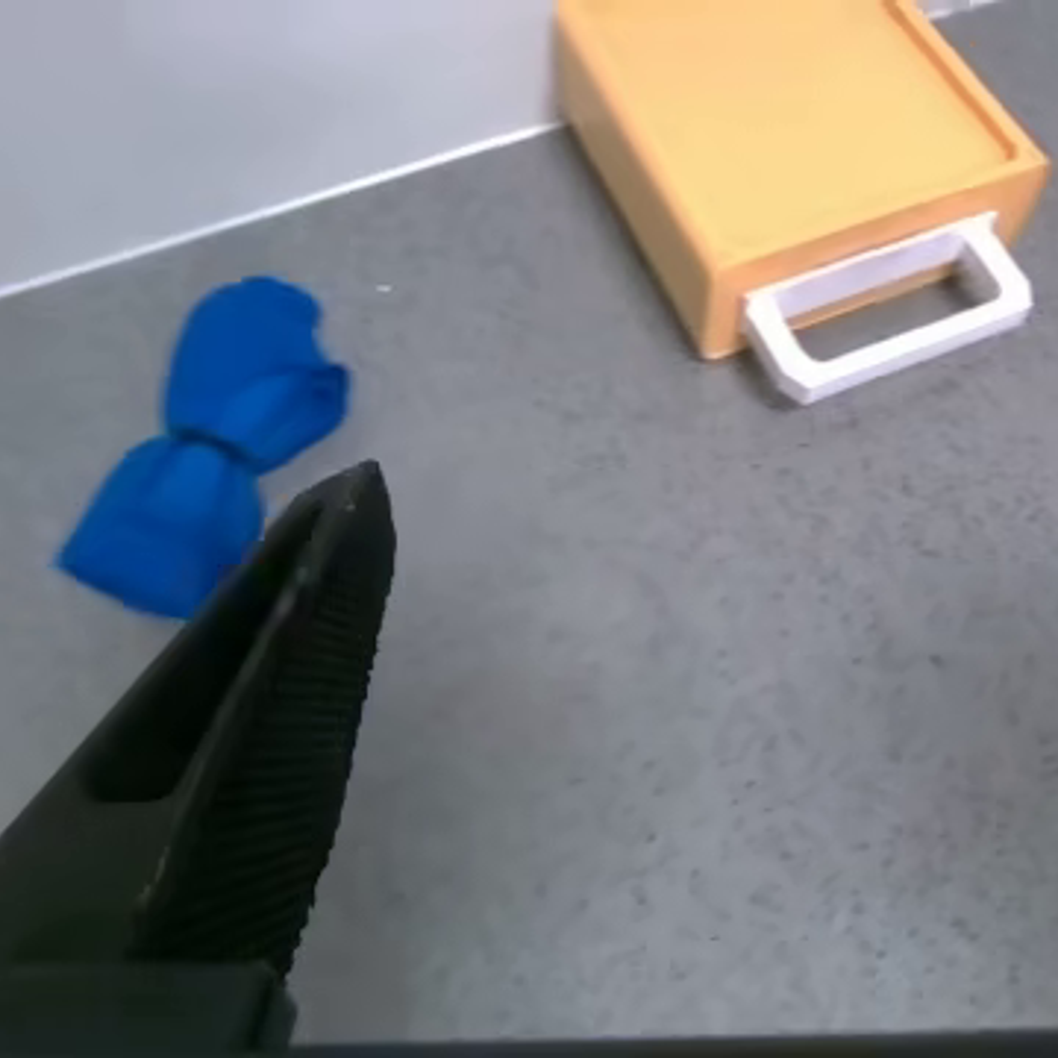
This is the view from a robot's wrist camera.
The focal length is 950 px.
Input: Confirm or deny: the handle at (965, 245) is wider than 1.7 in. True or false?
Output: true
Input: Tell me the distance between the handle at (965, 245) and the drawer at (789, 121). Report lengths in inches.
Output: roughly 4.5 in
